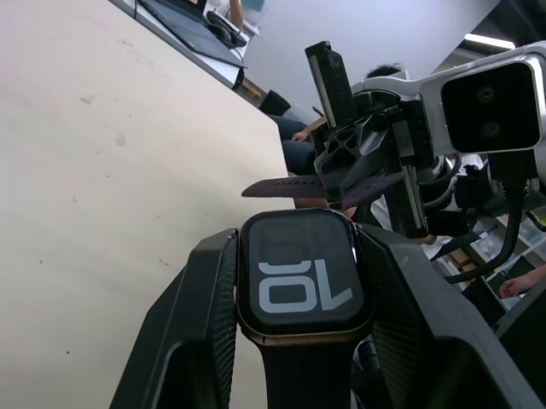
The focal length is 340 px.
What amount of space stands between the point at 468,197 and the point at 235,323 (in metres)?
0.307

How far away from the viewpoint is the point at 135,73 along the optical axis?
1.333 ft

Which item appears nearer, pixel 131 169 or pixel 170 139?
pixel 131 169

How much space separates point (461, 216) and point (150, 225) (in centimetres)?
28.4

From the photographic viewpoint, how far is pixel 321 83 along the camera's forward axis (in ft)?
0.624

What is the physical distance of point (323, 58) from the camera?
18.5cm

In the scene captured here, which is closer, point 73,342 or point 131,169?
point 73,342

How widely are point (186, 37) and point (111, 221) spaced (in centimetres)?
70.0

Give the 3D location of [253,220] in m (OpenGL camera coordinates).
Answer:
(-0.005, -0.005, -0.100)

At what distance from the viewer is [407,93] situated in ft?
0.617

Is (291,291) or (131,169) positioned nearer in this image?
(291,291)

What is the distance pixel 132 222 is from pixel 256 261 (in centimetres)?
15.2

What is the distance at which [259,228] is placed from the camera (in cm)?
9.7

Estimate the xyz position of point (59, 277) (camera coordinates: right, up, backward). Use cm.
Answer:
(-10.0, -3.5, -15.6)

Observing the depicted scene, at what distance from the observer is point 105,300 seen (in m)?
0.162

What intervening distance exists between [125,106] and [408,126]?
0.871 ft

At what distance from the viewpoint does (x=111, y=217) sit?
206 millimetres

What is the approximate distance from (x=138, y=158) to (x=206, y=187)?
0.065 meters

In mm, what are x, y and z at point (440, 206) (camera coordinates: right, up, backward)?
(171, -2, -333)

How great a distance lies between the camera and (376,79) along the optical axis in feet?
0.645

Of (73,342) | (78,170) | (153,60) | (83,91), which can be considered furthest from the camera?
(153,60)

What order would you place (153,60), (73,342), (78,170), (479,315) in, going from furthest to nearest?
(153,60) > (78,170) > (73,342) > (479,315)

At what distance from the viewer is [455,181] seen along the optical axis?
1.072 feet
